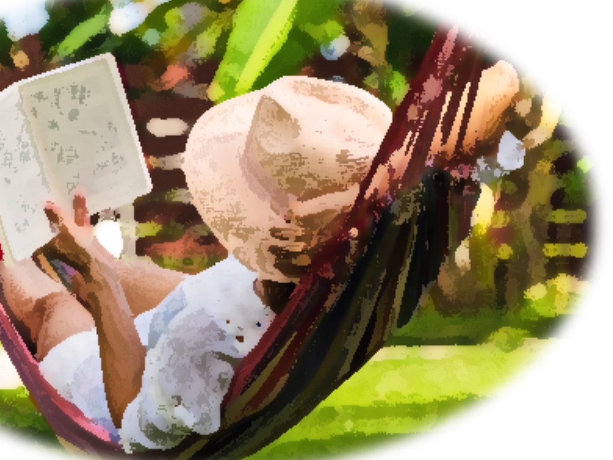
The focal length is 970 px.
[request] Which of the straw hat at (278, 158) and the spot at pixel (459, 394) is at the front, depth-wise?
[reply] The straw hat at (278, 158)
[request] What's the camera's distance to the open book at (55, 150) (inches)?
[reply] 54.4 in
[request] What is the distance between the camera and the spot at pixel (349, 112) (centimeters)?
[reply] 130.7 cm
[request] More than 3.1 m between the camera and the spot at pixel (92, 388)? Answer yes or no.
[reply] No
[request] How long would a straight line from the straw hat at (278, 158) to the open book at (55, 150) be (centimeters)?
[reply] 32.4 cm
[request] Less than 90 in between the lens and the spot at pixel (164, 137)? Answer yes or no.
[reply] Yes
